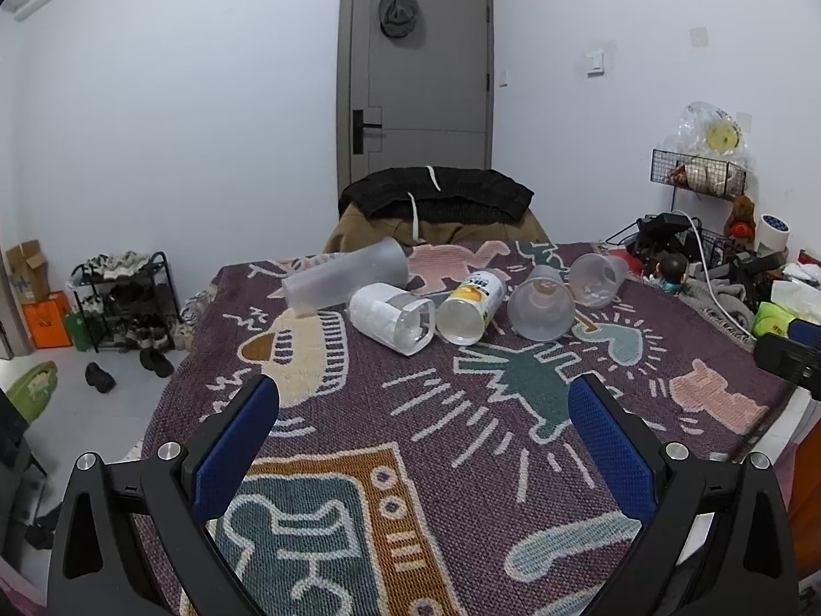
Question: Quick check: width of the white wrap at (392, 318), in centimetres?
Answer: 6.9 cm

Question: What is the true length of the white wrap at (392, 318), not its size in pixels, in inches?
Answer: 4.5 in

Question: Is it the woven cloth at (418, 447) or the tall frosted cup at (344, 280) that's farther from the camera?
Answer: the tall frosted cup

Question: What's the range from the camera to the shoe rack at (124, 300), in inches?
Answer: 53.4 in

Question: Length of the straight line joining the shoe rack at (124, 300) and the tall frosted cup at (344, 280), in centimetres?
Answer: 170.6 cm

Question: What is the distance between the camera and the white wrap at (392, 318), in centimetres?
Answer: 38.5 cm

